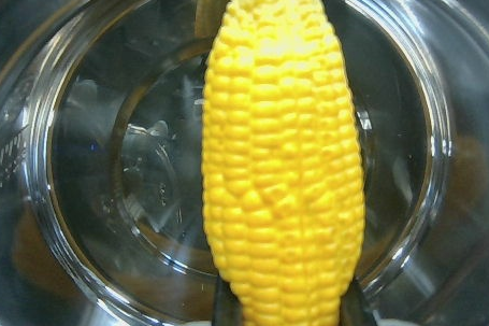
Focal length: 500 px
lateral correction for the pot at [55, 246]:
left
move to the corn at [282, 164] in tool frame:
left 0.003 m; up 0.051 m; back 0.032 m
